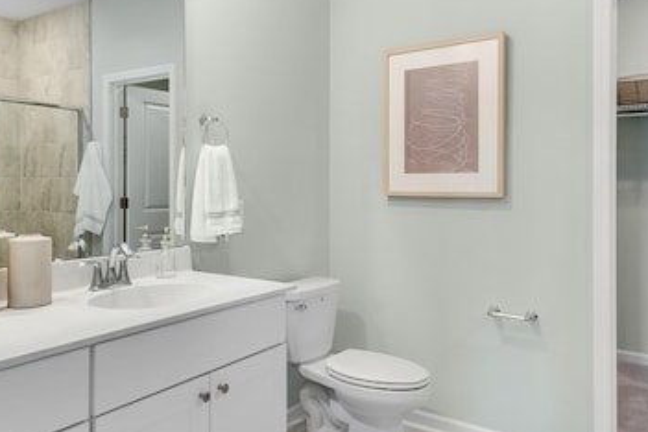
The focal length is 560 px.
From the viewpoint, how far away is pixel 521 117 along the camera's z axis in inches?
97.9

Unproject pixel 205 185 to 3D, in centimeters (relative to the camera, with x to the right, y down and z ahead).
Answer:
(-48, -12, 221)

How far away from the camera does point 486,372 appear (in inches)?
104

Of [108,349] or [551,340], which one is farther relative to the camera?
[551,340]

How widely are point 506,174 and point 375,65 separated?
88cm

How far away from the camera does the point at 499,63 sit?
2.47 m

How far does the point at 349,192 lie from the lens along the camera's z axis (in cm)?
299

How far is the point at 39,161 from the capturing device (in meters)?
1.71

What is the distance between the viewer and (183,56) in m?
2.17

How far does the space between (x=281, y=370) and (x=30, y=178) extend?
3.32ft

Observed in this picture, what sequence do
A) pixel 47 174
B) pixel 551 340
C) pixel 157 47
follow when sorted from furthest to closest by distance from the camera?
pixel 551 340
pixel 157 47
pixel 47 174

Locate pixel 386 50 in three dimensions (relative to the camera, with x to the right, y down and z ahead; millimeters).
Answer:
(314, -841, 2812)

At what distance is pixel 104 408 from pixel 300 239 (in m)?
1.62

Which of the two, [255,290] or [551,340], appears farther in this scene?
[551,340]

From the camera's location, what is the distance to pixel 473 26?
2.57 m

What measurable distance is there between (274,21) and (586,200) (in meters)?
1.61

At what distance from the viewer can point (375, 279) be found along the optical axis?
294 cm

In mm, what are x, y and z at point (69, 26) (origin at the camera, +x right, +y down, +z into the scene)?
(-835, -620, 1773)

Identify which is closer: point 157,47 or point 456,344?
point 157,47

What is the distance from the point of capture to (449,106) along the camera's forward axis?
2.63 metres

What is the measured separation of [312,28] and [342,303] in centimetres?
147

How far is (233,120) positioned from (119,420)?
1.42 metres

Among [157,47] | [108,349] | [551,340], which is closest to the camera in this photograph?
[108,349]
